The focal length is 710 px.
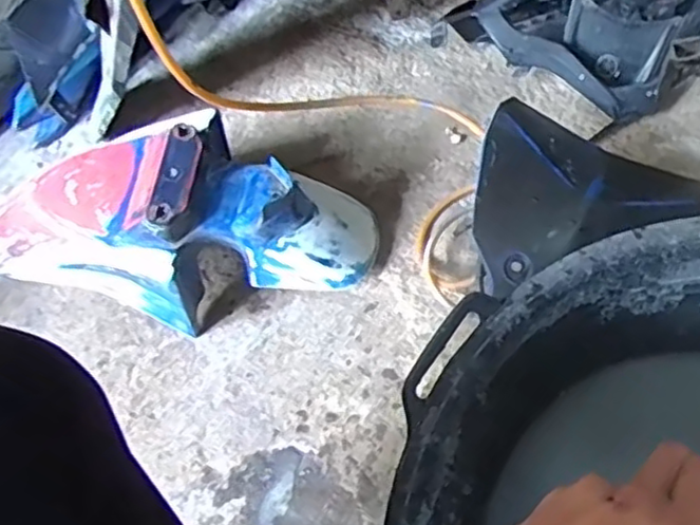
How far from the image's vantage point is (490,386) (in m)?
0.54

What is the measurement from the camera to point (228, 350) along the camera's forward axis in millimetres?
775

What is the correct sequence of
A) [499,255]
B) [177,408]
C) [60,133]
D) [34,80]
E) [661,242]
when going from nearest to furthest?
[661,242], [499,255], [177,408], [34,80], [60,133]

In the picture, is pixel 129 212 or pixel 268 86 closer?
pixel 129 212

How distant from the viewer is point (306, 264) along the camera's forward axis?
72.8 centimetres

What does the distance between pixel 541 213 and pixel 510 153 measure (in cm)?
6.8

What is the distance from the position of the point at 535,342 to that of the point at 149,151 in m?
0.41

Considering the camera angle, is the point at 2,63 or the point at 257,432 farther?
the point at 2,63

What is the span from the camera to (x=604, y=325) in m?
0.56

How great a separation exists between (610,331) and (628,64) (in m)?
0.37

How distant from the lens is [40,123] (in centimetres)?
92.9

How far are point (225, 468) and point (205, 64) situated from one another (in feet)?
1.74

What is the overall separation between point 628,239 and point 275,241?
343mm

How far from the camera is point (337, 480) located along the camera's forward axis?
0.68 m

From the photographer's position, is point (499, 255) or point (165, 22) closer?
point (499, 255)

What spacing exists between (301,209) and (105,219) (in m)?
0.18

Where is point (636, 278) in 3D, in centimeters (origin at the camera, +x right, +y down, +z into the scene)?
(22.5, 1.2, 52.9)

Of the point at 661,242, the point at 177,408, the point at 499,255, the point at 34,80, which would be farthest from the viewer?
the point at 34,80

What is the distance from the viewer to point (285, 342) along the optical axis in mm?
767

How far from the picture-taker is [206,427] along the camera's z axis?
736mm

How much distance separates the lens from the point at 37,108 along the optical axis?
0.89m

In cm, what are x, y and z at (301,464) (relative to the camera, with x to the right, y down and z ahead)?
(-4.6, 19.7, 69.7)

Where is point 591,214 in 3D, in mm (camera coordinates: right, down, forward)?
(234, -47, 660)
